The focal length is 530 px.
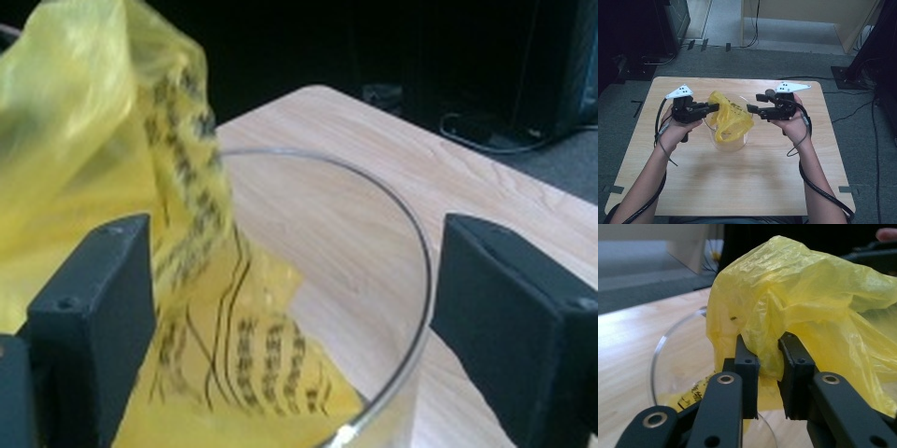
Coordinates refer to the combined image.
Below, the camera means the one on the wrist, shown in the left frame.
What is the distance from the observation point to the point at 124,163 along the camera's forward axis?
0.145 meters

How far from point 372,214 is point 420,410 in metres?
0.145

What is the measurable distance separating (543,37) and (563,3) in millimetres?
88

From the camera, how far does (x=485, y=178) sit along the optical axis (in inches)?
18.18

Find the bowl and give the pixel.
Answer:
[400, 318]

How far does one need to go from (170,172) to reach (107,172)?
1.9 cm

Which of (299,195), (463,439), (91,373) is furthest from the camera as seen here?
(463,439)

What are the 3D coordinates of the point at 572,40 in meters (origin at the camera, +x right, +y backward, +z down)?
(0.649, -1.309, -0.440)

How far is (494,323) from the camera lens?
0.087 metres

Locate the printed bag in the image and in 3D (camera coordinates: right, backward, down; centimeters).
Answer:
(105, 195), at (-5.5, -14.6, -0.8)

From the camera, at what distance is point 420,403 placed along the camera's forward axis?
309mm

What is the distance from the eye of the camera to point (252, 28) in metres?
1.272

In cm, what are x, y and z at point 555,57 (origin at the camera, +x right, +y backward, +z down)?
(63.0, -135.2, -41.3)

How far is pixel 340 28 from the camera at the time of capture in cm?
142.6

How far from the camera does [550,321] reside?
0.242ft

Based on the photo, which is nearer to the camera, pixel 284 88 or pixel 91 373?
pixel 91 373

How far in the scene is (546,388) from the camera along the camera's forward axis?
0.076m

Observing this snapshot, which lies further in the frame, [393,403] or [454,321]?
[393,403]

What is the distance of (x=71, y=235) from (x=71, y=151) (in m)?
0.025
